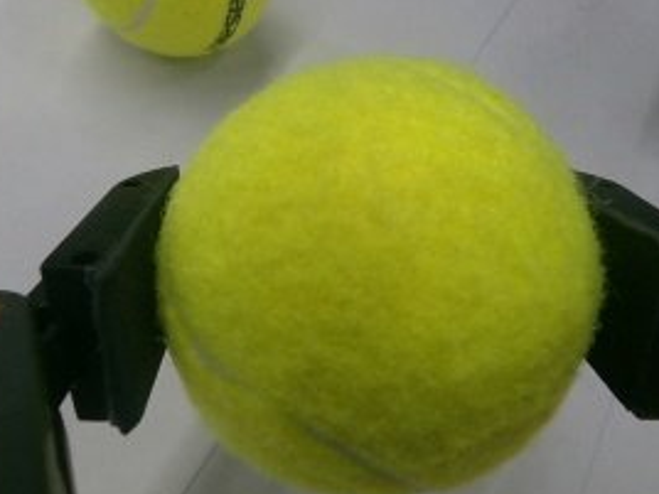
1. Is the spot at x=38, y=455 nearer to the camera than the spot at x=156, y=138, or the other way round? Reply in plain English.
It's the spot at x=38, y=455.
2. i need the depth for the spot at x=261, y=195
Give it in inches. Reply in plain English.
Around 2.1 in.
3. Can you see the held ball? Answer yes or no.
Yes
